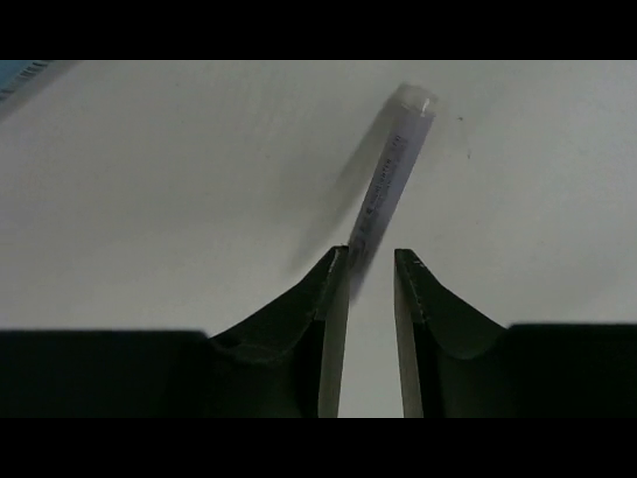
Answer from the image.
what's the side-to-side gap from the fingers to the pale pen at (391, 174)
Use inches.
Right 0.3 inches.
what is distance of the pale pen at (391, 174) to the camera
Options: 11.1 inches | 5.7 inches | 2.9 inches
5.7 inches
